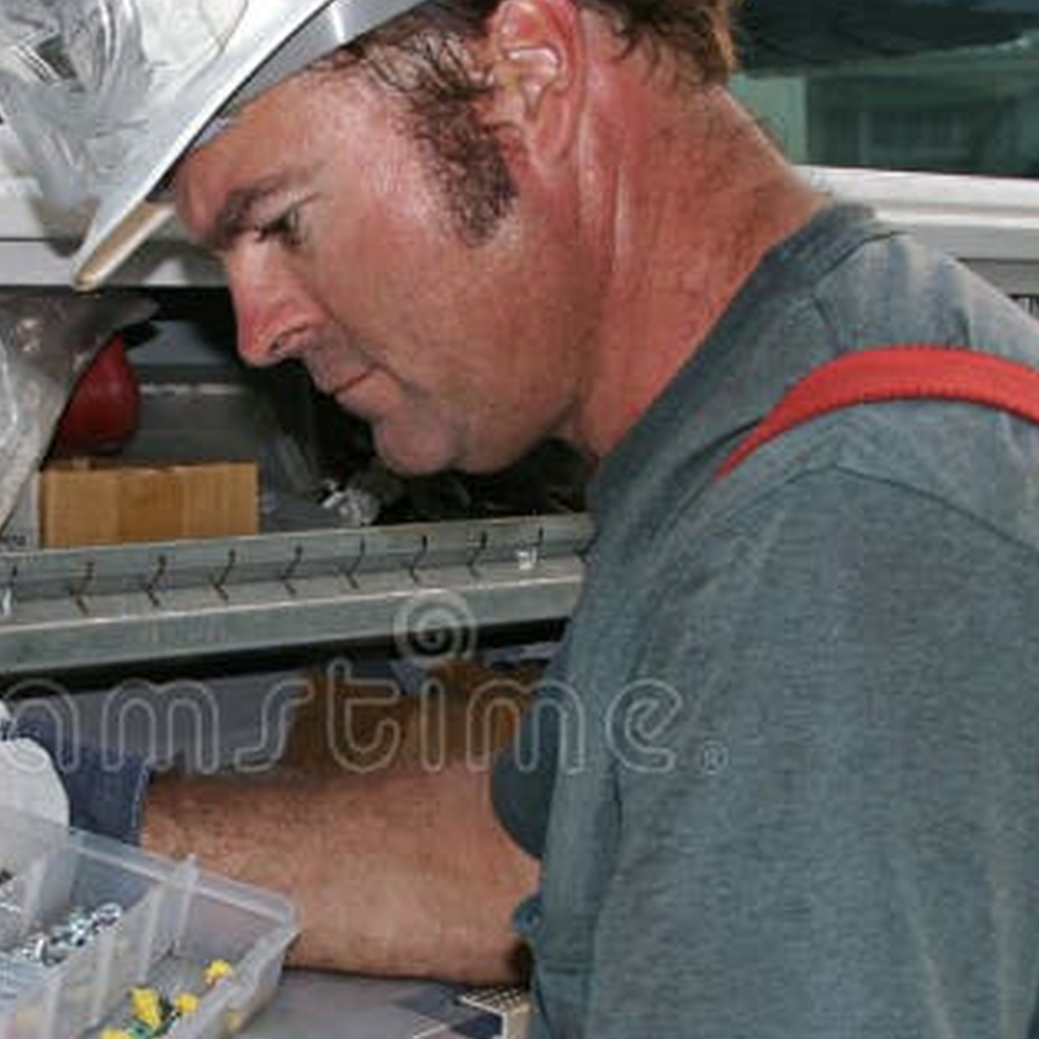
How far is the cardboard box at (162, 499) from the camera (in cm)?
198.1
